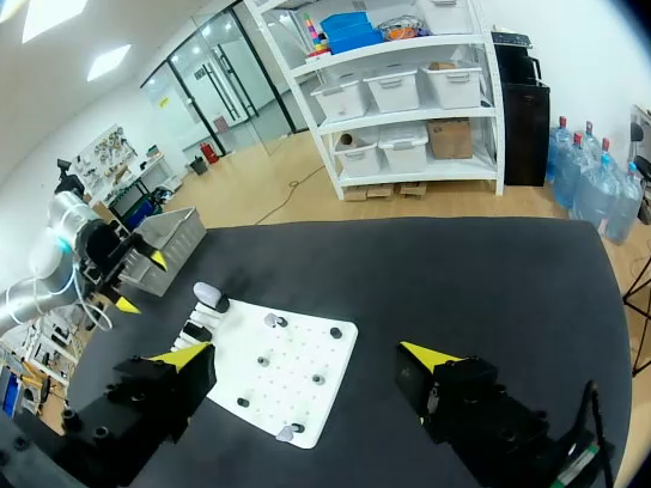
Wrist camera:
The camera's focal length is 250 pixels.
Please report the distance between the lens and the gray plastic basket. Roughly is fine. 0.54 meters.
